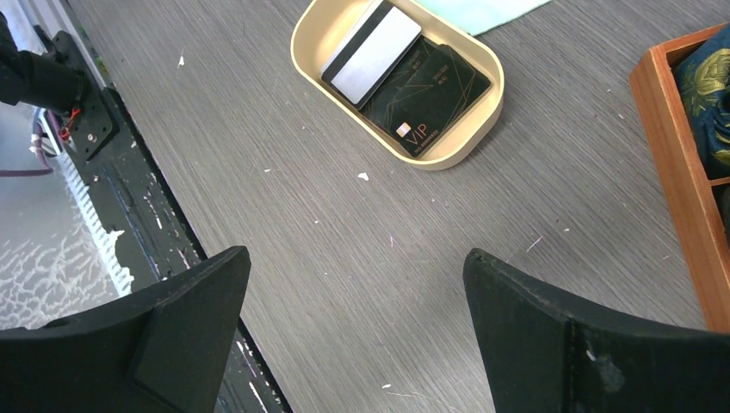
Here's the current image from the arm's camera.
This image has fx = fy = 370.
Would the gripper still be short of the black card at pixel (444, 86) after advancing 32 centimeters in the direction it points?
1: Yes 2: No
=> 2: No
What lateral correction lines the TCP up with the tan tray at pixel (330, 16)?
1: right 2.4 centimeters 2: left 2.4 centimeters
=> 2: left 2.4 centimeters
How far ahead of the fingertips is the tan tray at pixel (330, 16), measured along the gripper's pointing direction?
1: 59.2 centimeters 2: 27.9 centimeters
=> 2: 27.9 centimeters
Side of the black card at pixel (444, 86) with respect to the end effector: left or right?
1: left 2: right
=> 2: right
